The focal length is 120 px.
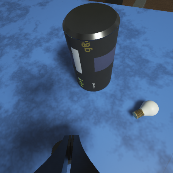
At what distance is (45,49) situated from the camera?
0.981 feet

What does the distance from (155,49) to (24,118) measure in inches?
11.44

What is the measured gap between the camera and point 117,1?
1.322 meters

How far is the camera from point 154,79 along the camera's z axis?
0.768ft

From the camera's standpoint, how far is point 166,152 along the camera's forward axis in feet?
0.576

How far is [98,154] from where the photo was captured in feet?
0.589

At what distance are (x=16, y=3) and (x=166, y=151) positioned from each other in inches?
22.60

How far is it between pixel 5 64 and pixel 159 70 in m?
0.332

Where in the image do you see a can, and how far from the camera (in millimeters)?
(92,43), 132 millimeters

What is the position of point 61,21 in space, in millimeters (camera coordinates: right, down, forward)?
(-72, -183, 350)

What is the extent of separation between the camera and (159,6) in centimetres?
190.7

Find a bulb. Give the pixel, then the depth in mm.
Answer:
(146,109), 187 mm

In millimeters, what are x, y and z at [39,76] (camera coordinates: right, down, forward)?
(-99, -21, 259)

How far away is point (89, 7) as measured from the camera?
0.495 ft

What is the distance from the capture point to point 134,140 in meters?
0.186
